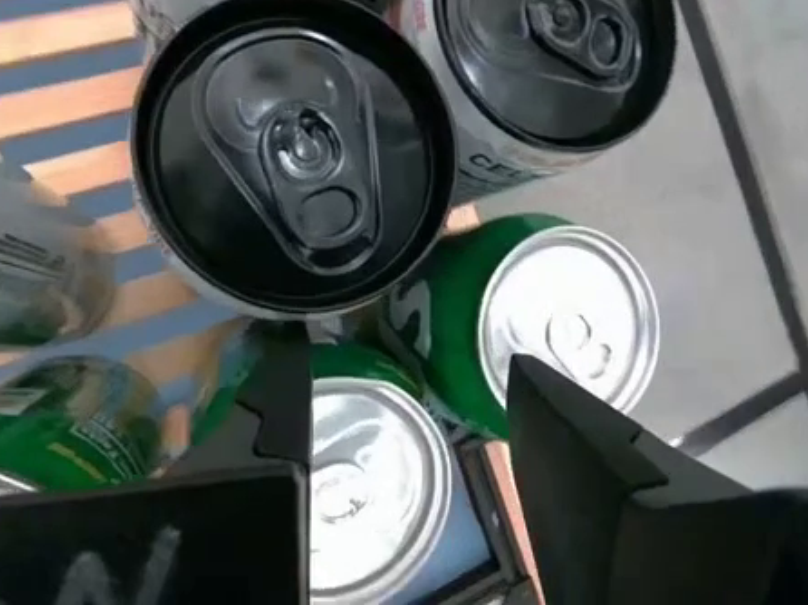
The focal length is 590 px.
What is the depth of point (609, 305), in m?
0.155
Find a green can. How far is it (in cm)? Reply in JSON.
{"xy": [529, 287], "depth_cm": 14.9}
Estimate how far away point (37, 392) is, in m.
0.151
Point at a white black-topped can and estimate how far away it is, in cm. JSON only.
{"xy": [296, 140], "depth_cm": 9.7}
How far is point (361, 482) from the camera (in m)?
0.130
